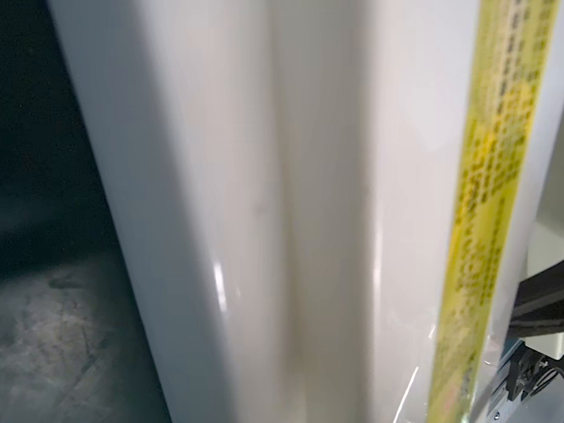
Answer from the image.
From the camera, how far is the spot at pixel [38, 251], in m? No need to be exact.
0.11 m
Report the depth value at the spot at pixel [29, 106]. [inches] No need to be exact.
4 in
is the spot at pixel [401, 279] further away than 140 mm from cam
nope
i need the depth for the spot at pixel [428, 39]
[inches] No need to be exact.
2 in
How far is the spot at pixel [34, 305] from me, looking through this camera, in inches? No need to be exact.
5 in
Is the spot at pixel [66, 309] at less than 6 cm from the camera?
nope
